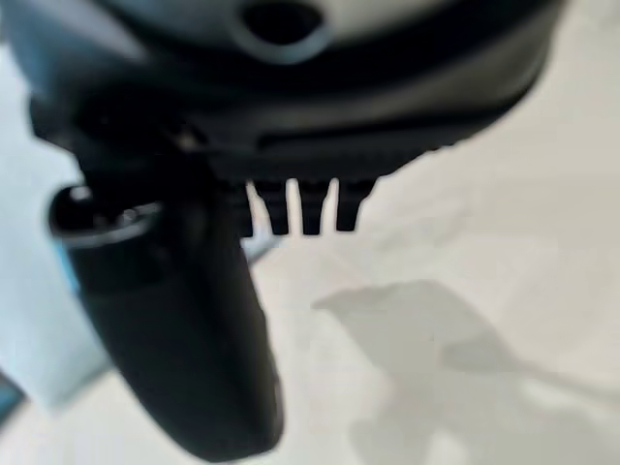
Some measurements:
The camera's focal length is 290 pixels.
(1) Which is at less depth: the point at (214, 253) or the point at (383, 412)?
Solution: point at (214, 253)
(2) Estimate the distance between the camera and the point at (594, 284). In centimeters, please.
Solution: 17.9
(3) how far between the point at (167, 414) and the point at (383, 412)
In centimeters, please.
Solution: 17.9
(4) Using depth, how far is the point at (201, 252) from the point at (594, 284)? In centimeters, please.
Solution: 23.3
(5) What distance separates the point at (139, 380) from the point at (214, 253)? In centimeters, please.
Solution: 3.4
(6) From this vantage point, how far off is the point at (167, 414)? In centimeters, please.
Solution: 7.3
(7) please estimate depth for the point at (201, 252)
In centimeters, please.
Solution: 6.1
